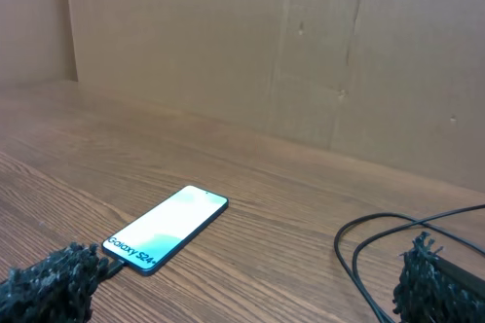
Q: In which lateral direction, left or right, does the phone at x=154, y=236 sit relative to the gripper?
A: left
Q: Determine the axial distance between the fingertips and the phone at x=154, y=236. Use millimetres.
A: about 217 mm
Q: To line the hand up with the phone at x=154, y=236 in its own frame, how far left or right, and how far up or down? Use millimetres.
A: left: 115 mm and down: 177 mm
